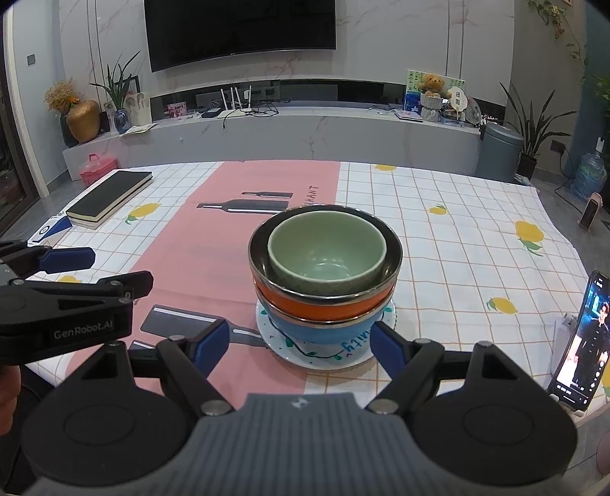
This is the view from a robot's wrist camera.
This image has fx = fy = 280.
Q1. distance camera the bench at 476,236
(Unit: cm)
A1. 41.7

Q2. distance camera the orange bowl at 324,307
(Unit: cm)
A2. 19.2

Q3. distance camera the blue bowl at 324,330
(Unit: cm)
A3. 20.7

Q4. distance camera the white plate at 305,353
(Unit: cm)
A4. 25.9

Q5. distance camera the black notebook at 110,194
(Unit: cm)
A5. 53.5

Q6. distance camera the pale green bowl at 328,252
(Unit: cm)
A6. 26.2

